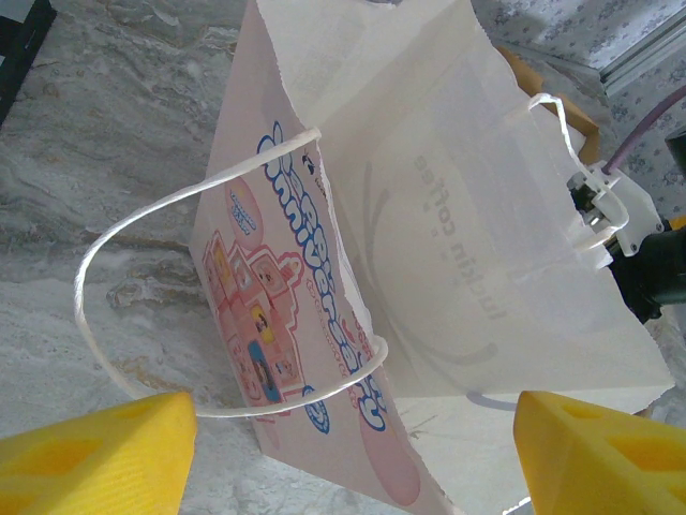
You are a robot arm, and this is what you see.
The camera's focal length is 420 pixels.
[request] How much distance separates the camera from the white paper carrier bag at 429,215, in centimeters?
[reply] It's about 27.1 centimeters away.
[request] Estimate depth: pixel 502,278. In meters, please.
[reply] 0.236 meters from the camera.
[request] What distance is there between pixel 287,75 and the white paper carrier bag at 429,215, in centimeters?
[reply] roughly 12.0 centimeters
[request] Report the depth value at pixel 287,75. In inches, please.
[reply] The depth is 8.4 inches.
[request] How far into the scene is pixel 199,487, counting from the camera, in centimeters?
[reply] It's roughly 35.3 centimeters from the lens.
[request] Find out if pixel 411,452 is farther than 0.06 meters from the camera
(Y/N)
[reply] Y
